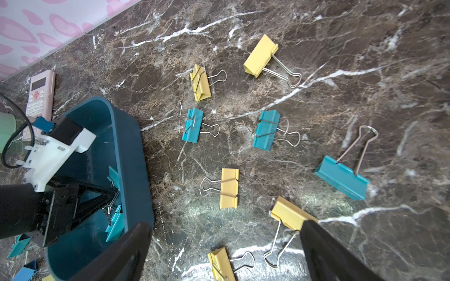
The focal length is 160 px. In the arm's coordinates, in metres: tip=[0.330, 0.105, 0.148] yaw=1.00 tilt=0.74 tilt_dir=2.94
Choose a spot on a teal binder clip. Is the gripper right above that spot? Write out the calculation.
Teal binder clip: pixel (333, 172)
Spot straight below the gripper: (254, 200)
Gap right in the picture ≈ 0.095 m
Gap up in the picture ≈ 0.036 m
Picture right, in the arm's axes = (cos(yaw), sin(yaw)) = (cos(1.00), sin(1.00)) = (0.540, 0.841)
Picture up, in the arm's axes = (-sin(yaw), cos(yaw)) = (-0.841, 0.540)
Move = gap right * picture right + gap up * picture up = 0.095 * (0.540, 0.841) + 0.036 * (-0.841, 0.540) = (0.021, 0.099) m
New position = tip + move = (0.330, 0.105) + (0.021, 0.099) = (0.351, 0.204) m
Distance to move = sqrt(0.021^2 + 0.099^2) = 0.101 m
Lined up (within 0.02 m)? 0.101 >= 0.02, so no
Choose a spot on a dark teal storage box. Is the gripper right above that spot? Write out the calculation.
Dark teal storage box: pixel (116, 149)
Spot straight below the gripper: (254, 200)
Gap right in the picture ≈ -0.179 m
Gap up in the picture ≈ 0.064 m
Picture right, in the arm's axes = (cos(yaw), sin(yaw)) = (cos(1.00), sin(1.00)) = (0.540, 0.841)
Picture up, in the arm's axes = (-sin(yaw), cos(yaw)) = (-0.841, 0.540)
Move = gap right * picture right + gap up * picture up = -0.179 * (0.540, 0.841) + 0.064 * (-0.841, 0.540) = (-0.150, -0.116) m
New position = tip + move = (0.330, 0.105) + (-0.150, -0.116) = (0.180, -0.011) m
Distance to move = sqrt((-0.150)^2 + (-0.116)^2) = 0.190 m
Lined up (within 0.02 m)? 0.190 >= 0.02, so no
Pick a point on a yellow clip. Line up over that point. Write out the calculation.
Yellow clip: pixel (266, 48)
Spot straight below the gripper: (254, 200)
Gap right in the picture ≈ 0.028 m
Gap up in the picture ≈ 0.203 m
Picture right, in the arm's axes = (cos(yaw), sin(yaw)) = (cos(1.00), sin(1.00)) = (0.540, 0.841)
Picture up, in the arm's axes = (-sin(yaw), cos(yaw)) = (-0.841, 0.540)
Move = gap right * picture right + gap up * picture up = 0.028 * (0.540, 0.841) + 0.203 * (-0.841, 0.540) = (-0.156, 0.133) m
New position = tip + move = (0.330, 0.105) + (-0.156, 0.133) = (0.174, 0.238) m
Distance to move = sqrt((-0.156)^2 + 0.133^2) = 0.205 m
Lined up to begin with (within 0.02 m)? 0.205 >= 0.02, so no
